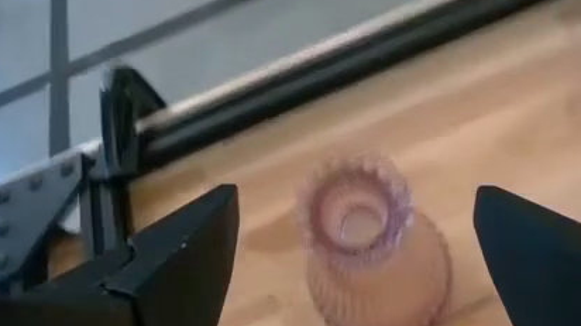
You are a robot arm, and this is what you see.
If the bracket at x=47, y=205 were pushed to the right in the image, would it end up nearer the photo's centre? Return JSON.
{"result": "yes"}
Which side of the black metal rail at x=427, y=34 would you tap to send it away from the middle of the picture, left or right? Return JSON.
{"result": "left"}
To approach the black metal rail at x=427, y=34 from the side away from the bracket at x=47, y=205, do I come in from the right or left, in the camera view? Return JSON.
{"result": "right"}
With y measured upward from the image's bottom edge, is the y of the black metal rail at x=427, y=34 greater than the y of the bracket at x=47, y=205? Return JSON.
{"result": "yes"}
